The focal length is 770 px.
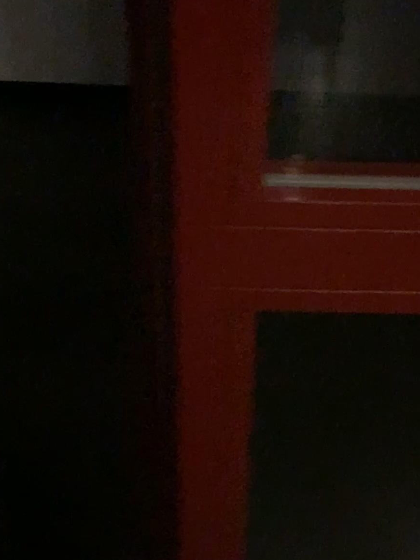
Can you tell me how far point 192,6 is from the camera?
42cm

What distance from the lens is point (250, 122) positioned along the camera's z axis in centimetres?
46

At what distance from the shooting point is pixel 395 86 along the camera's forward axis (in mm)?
3209

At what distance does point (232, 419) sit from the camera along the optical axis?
61 centimetres

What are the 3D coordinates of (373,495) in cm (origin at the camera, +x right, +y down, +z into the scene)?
(35, 46, 167)

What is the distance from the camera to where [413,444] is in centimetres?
178

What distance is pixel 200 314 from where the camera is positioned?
0.55 m

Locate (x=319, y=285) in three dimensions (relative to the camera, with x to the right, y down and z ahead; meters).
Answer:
(0.08, 0.00, 0.53)

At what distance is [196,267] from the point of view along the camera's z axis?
0.52m

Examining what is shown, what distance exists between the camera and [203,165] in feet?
1.57

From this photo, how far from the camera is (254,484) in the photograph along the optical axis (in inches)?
67.3
